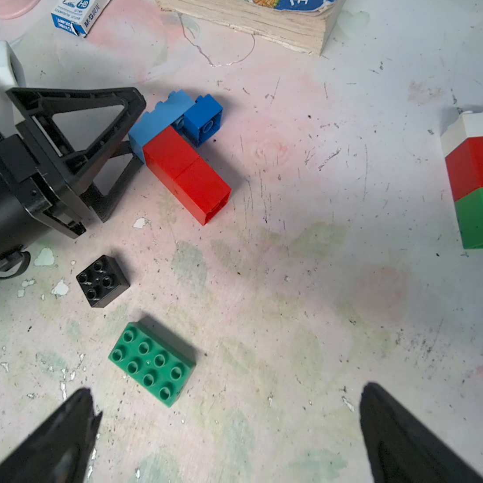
Quick one: depth of the long green brick near 143,355, in inches? Tell me briefly.
Answer:
About 9.5 inches from the camera.
Please check if the fingers are aligned to the long green brick near 143,355 within 2 inches.
Answer:
nope
